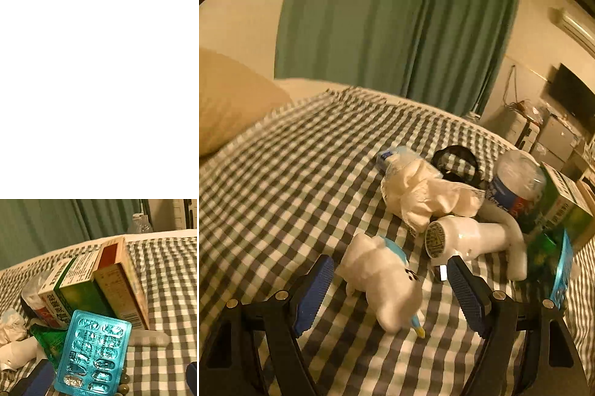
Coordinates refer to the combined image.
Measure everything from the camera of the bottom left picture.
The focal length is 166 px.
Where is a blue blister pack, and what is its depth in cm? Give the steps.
Pixel: (94, 356)
Endpoints: (62, 349), (123, 365)
Apparent span = √((123 − 62)² + (365 − 349)²) = 63 px
Actual span ≈ 6.8 cm
Distance = focal length × actual span ÷ apparent span = 166 × 6.8 ÷ 63 = 17.9 cm
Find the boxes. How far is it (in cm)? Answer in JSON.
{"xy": [94, 284], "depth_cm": 16.4}
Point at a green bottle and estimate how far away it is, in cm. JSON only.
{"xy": [49, 342], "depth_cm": 18.5}
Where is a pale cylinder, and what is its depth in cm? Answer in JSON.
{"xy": [149, 340], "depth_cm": 20.0}
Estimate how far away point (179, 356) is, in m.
0.179
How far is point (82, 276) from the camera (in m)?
0.169
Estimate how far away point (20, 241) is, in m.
0.996
